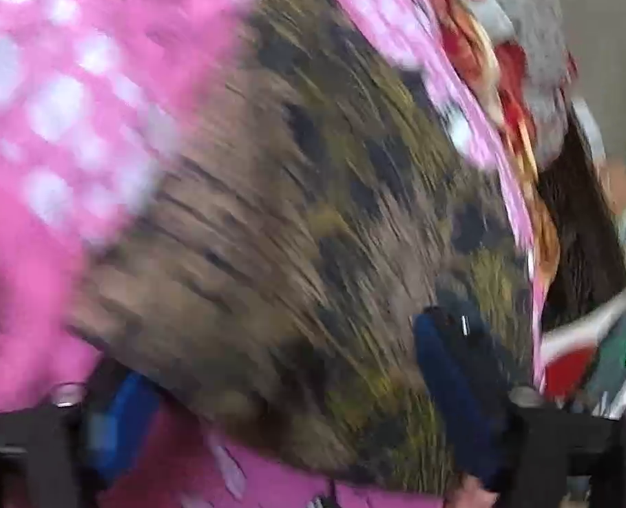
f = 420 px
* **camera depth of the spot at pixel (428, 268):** 0.277 m
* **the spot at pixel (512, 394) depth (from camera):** 0.079 m
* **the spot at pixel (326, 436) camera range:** 0.163 m
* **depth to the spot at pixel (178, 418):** 0.115 m
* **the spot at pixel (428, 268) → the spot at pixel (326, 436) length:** 0.149 m
